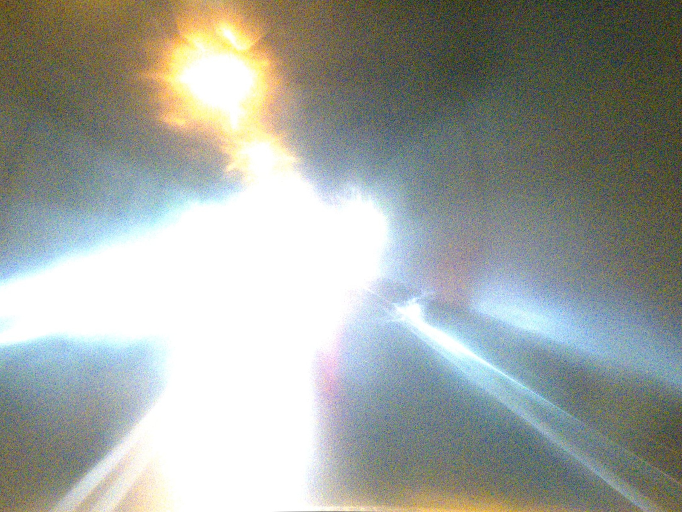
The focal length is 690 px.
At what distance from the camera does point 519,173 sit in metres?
12.7

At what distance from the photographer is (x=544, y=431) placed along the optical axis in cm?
610

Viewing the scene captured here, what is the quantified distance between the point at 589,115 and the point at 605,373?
3394 millimetres

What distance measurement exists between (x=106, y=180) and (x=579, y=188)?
15881 mm

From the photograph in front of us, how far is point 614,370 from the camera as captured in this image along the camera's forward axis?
801 centimetres

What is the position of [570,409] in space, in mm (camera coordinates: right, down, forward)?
(2135, 1361, 6456)

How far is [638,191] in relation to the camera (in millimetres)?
8315

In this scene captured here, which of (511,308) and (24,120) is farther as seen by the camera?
(24,120)

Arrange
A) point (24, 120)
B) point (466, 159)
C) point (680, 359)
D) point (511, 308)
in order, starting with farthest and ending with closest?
1. point (466, 159)
2. point (24, 120)
3. point (511, 308)
4. point (680, 359)

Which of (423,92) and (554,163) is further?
(423,92)

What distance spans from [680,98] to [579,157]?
267cm

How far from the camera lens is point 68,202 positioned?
1866 cm

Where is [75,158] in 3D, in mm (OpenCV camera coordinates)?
(-7239, -2517, 18623)

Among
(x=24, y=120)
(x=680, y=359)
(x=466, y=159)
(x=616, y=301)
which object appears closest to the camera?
(x=680, y=359)

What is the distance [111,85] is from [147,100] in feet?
5.59

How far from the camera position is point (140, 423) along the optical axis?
5.96 metres

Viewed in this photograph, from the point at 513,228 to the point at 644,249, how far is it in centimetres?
543

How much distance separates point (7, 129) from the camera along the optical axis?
1435cm

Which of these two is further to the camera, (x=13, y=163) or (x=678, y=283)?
(x=13, y=163)

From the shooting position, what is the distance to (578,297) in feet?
32.5

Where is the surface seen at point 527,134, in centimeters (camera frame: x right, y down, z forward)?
(314, -195, 1169)

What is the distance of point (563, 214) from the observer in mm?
10688

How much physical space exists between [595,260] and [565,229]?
124 cm
